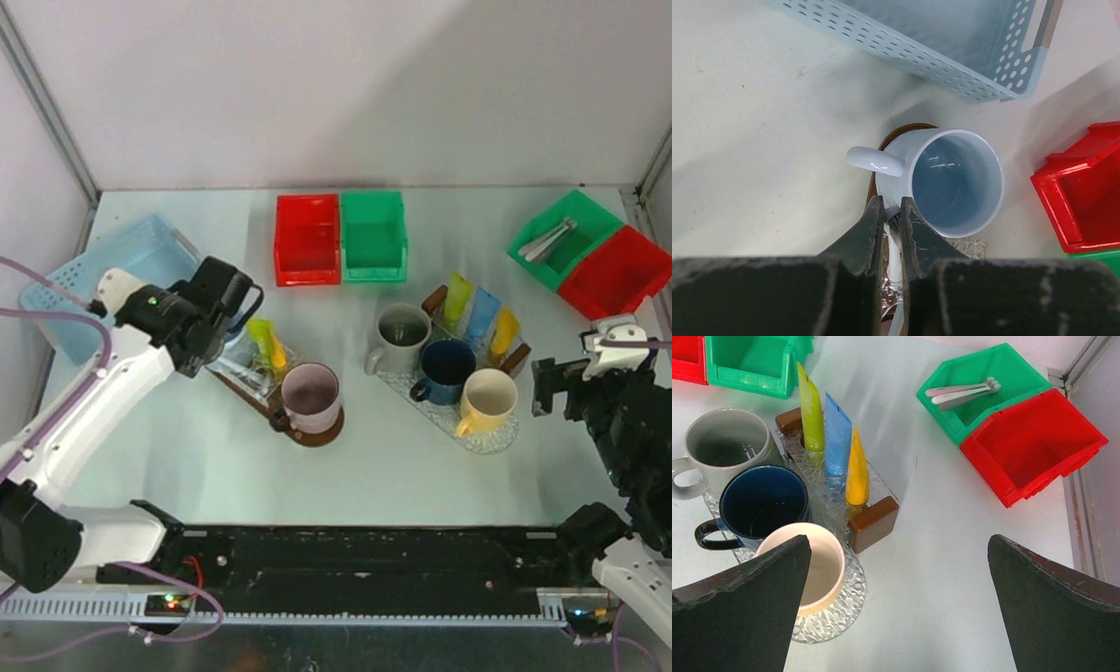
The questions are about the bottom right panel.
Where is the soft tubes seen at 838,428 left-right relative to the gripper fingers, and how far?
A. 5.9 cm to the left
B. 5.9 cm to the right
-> A. 5.9 cm to the left
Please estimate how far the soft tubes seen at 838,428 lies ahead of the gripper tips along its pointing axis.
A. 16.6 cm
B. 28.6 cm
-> A. 16.6 cm
